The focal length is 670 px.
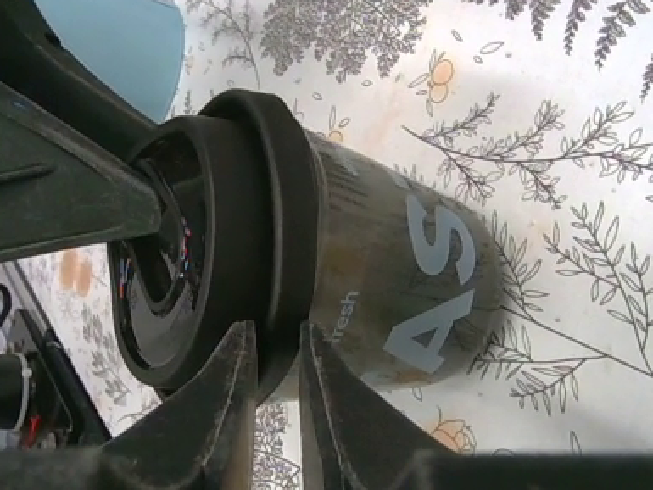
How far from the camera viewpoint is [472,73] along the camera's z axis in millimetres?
242

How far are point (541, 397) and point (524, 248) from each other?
0.047 meters

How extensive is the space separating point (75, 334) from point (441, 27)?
14.76 inches

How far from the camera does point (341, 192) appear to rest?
0.166m

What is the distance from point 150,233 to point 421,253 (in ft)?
0.248

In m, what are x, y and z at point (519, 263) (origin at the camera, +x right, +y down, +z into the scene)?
(0.061, 0.006, 0.217)

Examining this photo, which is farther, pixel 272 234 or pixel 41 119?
pixel 41 119

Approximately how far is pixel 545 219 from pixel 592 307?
0.032 metres

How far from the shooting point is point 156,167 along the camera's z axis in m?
0.183

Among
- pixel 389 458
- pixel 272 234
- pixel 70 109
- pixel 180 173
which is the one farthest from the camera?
pixel 70 109

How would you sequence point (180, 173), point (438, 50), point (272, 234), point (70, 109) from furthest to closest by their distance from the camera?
point (438, 50) > point (70, 109) > point (180, 173) > point (272, 234)

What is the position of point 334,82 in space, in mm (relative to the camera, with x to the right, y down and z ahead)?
(3, -73, 301)

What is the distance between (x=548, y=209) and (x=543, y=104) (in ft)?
0.114

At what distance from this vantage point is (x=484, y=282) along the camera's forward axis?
20.9cm

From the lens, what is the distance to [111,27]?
39.7 centimetres

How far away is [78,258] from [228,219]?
1.354 feet

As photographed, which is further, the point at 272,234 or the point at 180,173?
the point at 180,173

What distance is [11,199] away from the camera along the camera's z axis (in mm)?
188

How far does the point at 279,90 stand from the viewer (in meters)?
0.335

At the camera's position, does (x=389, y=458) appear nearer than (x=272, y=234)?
Yes

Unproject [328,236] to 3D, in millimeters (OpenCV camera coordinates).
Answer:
(0, -2, 158)

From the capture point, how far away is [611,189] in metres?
0.197

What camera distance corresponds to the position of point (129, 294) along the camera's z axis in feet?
0.641
